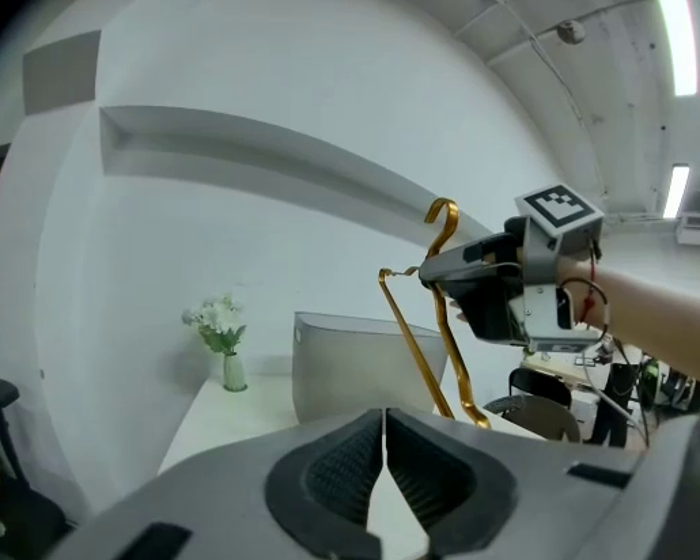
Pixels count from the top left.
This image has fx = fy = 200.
In this image, point 332,173 is behind point 456,403 by roughly 197 millimetres.
A string stretched from point 514,146 to the container at 343,364 would measure 1882 millimetres.
From the viewpoint of this photo, the container at 343,364 is 338 millimetres away.
